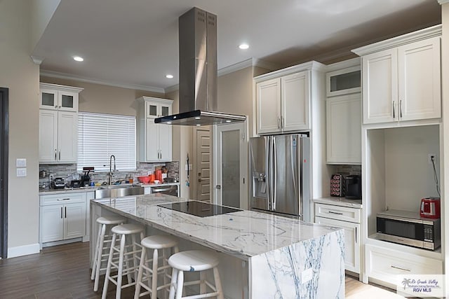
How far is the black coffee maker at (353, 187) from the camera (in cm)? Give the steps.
Edges: (353, 174), (353, 199)
Physical size ≈ 30.3 cm
Size in pixels = 199 − 174 = 25 px
Focal length ≈ 300 px
Depth = focal length × physical size / size in pixels = 300 × 30.3 / 25 = 363.6 cm
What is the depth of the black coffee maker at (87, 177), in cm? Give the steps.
Edges: (88, 166), (87, 186)
Physical size ≈ 35.5 cm
Size in pixels = √((88 − 87)² + (186 − 166)²) = 20 px
Depth = focal length × physical size / size in pixels = 300 × 35.5 / 20 = 532.5 cm
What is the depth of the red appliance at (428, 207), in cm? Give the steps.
Edges: (430, 197), (430, 218)
Physical size ≈ 21.5 cm
Size in pixels = 218 − 197 = 21 px
Depth = focal length × physical size / size in pixels = 300 × 21.5 / 21 = 307.1 cm
